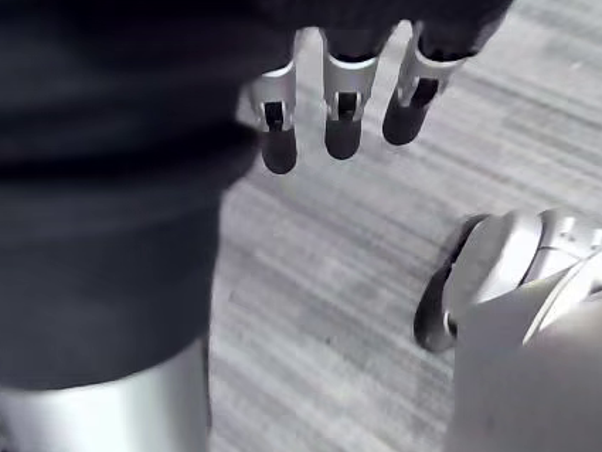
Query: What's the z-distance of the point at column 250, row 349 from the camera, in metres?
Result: 0.695 metres
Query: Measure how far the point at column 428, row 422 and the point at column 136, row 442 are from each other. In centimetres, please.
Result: 60.2 centimetres
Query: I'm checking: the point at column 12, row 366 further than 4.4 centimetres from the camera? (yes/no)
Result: yes
